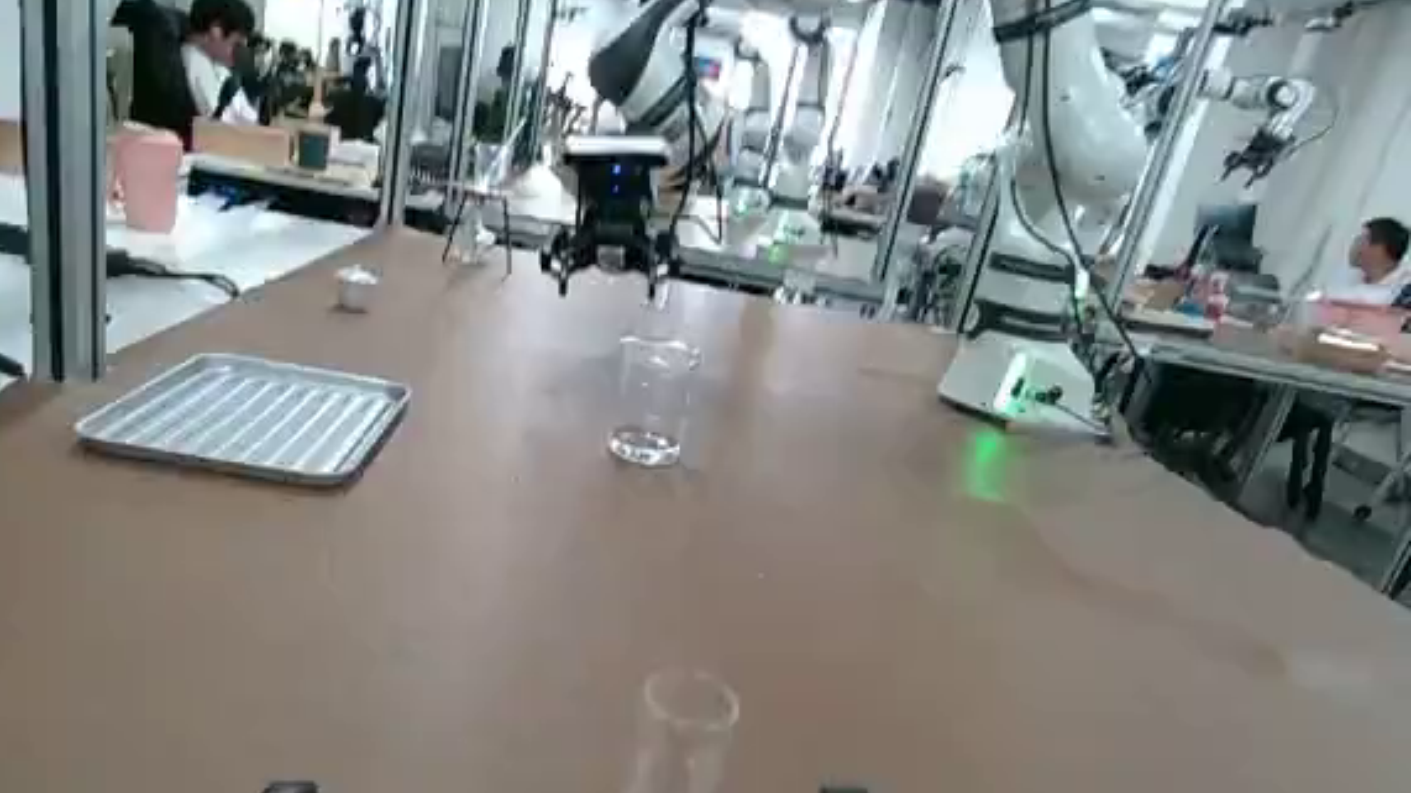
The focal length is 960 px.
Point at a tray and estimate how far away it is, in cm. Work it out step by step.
Pixel: (228, 413)
Opposite edges: (125, 395), (383, 439)
Apparent size = sqrt((383 - 125)**2 + (439 - 395)**2) = 262 px
Physical size ~ 20.3 cm
Distance from the camera = focal length * physical size / apparent size = 960 * 20.3 / 262 = 74.4 cm
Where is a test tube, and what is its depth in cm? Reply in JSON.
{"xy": [688, 710], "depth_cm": 17.9}
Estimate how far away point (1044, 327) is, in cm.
125.5
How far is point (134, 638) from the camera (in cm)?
46.9
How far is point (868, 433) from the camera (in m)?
1.09
